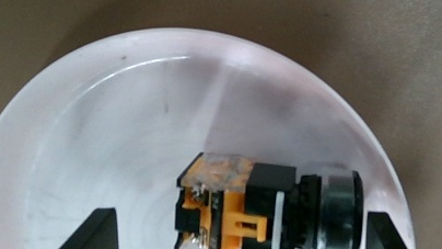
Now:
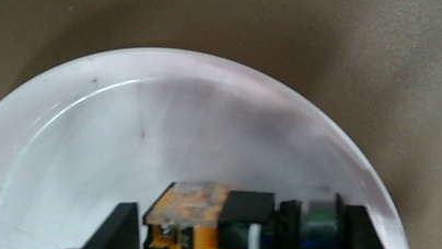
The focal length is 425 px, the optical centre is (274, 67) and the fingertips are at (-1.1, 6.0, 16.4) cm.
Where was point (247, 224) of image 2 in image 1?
[273, 192]
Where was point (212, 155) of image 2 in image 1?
[235, 130]
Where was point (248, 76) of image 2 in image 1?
[269, 57]
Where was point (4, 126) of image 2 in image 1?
[40, 98]
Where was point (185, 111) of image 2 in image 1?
[208, 89]
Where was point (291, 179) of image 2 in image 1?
[309, 155]
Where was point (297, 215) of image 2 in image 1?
[318, 188]
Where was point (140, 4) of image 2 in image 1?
out of view
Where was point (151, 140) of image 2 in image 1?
[176, 115]
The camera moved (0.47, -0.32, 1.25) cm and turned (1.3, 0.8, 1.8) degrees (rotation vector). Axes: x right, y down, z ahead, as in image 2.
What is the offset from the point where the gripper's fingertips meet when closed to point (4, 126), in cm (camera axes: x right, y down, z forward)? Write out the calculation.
Same point in image 1: (40, 98)
Lens distortion: small
Corrected for the turn = (40, 98) rotated by (-1.3, -0.8, -1.8) degrees = (33, 116)
Disparity in x = 33 - 4 = 29 px
Pixels from centre = 33 - 274 = -241 px
Depth = (focal length · move right - pixels from centre · move ahead) / disparity = (425 · 0.47 - (-241) · 1.25) / 29 = (199.75 - (-301.25)) / 29 = 501 / 29 = 17.3 cm
Right of the camera = (x - centre x) · depth / focal length = (4 - 274) · 17.3 / 425 = -11.0 cm
Down from the camera = (y - centre y) · depth / focal length = (126 - 67) · 17.3 / 425 = 2.4 cm
From the fingertips = (right, down, depth) - fingertips = (-11.0, 2.4, 17.3) - (-1.1, 6.0, 16.4) = (-9.9, -3.6, 0.9) cm
Would closing now pinch that exact spot? no
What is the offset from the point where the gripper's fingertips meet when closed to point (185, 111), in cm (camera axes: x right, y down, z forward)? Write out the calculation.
Same point in image 1: (208, 89)
Lens distortion: small
Corrected for the turn = (208, 89) rotated by (-1.3, -0.8, -1.8) degrees = (203, 101)
Disparity in x = 203 - 185 = 18 px
Pixels from centre = 203 - 274 = -71 px
Depth = (focal length · move right - pixels from centre · move ahead) / disparity = (425 · 0.47 - (-71) · 1.25) / 18 = (199.75 - (-88.75)) / 18 = 288.5 / 18 = 16.0 cm
Right of the camera = (x - centre x) · depth / focal length = (185 - 274) · 16.0 / 425 = -3.4 cm
Down from the camera = (y - centre y) · depth / focal length = (111 - 67) · 16.0 / 425 = 1.7 cm
From the fingertips = (right, down, depth) - fingertips = (-3.4, 1.7, 16.0) - (-1.1, 6.0, 16.4) = (-2.3, -4.3, -0.4) cm
Would closing now pinch that exact spot? no
